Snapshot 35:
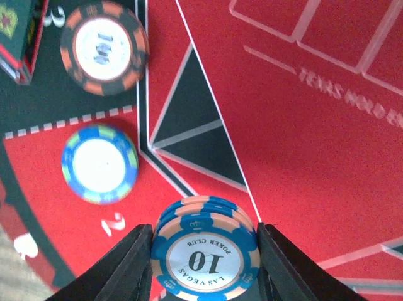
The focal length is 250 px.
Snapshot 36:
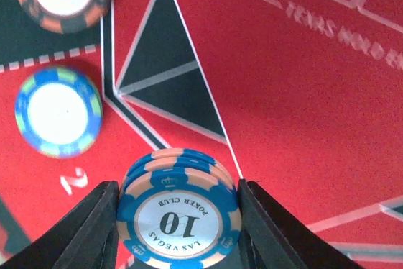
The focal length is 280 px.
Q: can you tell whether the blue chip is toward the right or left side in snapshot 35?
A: Left.
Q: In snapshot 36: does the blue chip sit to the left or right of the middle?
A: Left.
